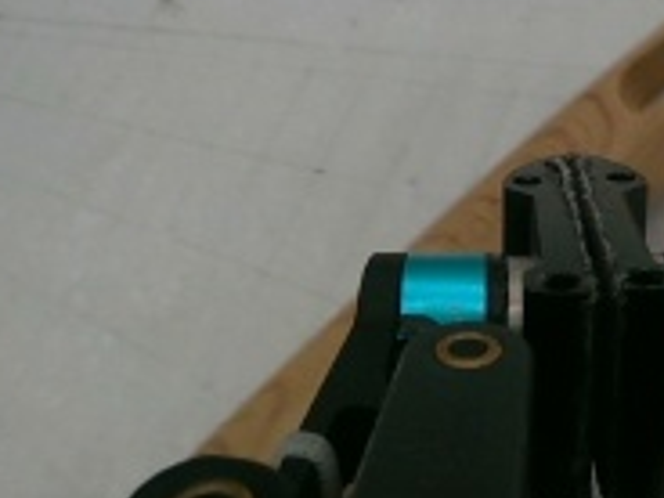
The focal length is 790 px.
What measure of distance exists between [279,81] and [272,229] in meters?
0.041

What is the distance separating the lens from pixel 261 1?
0.690 feet

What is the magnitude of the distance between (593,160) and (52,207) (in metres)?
0.172

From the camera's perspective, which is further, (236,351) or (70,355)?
(70,355)

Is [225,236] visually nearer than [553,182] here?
No

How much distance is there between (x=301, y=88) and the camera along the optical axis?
18.3 cm

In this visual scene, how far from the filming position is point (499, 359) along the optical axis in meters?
0.065

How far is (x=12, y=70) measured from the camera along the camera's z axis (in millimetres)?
287

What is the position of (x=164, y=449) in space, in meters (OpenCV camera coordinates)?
(-0.031, 0.038, 0.161)

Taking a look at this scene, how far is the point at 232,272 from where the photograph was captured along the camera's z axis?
17.1 cm

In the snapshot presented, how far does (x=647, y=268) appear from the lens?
2.77 inches

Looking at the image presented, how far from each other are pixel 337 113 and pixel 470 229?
0.230ft

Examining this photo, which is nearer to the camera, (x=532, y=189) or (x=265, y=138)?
(x=532, y=189)

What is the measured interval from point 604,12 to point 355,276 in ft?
0.220

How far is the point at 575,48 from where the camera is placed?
0.137 meters

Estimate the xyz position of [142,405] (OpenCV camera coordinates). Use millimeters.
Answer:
(-37, 31, 171)

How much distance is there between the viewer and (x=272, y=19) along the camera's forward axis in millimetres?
203
